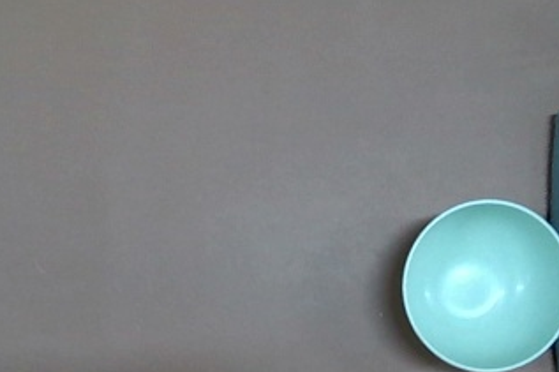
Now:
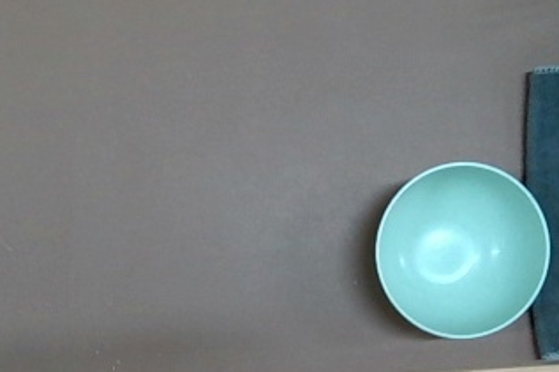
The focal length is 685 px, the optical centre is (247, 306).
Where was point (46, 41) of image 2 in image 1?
[88, 73]
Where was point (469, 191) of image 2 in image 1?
[495, 228]
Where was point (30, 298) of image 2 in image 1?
[62, 321]
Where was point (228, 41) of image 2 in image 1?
[263, 78]
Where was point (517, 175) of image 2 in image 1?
[542, 213]
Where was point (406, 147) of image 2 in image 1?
[433, 183]
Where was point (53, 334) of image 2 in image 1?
[83, 356]
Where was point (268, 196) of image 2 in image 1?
[298, 228]
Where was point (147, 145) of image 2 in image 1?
[181, 175]
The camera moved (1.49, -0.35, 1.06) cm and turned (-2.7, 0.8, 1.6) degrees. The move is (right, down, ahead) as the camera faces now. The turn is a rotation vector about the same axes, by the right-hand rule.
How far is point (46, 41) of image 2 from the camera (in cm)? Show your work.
Same point in image 1: (88, 73)
Lens distortion: small
With the camera's turn undone = (88, 73) rotated by (2.7, -0.8, -1.6) degrees = (68, 40)
Shift in x = 68 - 46 = 22 px
Pixels from centre = 68 - 247 = -179 px
Depth = (focal length · move right - pixels from centre · move ahead) / shift = (685 · 1.49 - (-179) · 1.06) / 22 = (1020.65 - (-189.74)) / 22 = 1210.39 / 22 = 55.0 cm
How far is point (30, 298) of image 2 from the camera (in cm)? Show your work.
Same point in image 1: (62, 321)
Lens distortion: small
With the camera's turn undone = (62, 321) rotated by (2.7, -0.8, -1.6) degrees = (52, 294)
Shift in x = 52 - 30 = 22 px
Pixels from centre = 52 - 247 = -195 px
Depth = (focal length · move right - pixels from centre · move ahead) / shift = (685 · 1.49 - (-195) · 1.06) / 22 = (1020.65 - (-206.7)) / 22 = 1227.35 / 22 = 55.8 cm
